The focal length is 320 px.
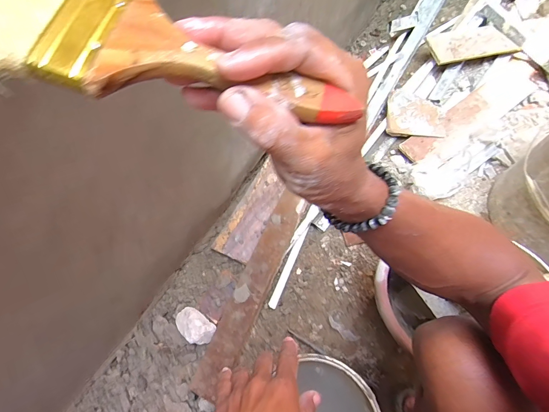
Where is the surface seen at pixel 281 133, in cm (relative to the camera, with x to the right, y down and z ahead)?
(0.3, -3.5, 15.3)

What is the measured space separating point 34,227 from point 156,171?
153 mm

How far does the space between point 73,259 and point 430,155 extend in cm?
74.6

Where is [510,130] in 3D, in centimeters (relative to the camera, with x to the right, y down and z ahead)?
(56.3, -18.3, 81.6)

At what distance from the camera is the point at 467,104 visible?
2.792 ft

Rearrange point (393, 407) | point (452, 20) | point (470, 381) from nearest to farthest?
point (470, 381), point (393, 407), point (452, 20)

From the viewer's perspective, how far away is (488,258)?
0.299 metres

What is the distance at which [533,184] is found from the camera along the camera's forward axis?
58.7 centimetres

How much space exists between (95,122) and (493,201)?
31.17 inches

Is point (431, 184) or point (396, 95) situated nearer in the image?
point (431, 184)

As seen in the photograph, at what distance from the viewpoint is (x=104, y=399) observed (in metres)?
0.595

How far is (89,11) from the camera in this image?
0.149m

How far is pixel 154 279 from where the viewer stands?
2.043 feet

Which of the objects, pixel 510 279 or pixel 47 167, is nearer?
pixel 47 167

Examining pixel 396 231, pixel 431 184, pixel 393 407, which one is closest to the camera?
pixel 396 231

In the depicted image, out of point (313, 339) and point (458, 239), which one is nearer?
point (458, 239)

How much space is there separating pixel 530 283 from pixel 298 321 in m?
0.461

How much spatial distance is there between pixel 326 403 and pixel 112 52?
57.9 cm

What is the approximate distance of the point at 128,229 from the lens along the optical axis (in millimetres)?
445

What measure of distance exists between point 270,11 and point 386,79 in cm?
53.4

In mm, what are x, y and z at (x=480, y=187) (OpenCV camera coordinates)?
(470, -44, 781)

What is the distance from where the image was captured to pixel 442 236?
0.278m

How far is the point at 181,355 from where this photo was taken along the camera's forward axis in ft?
2.075
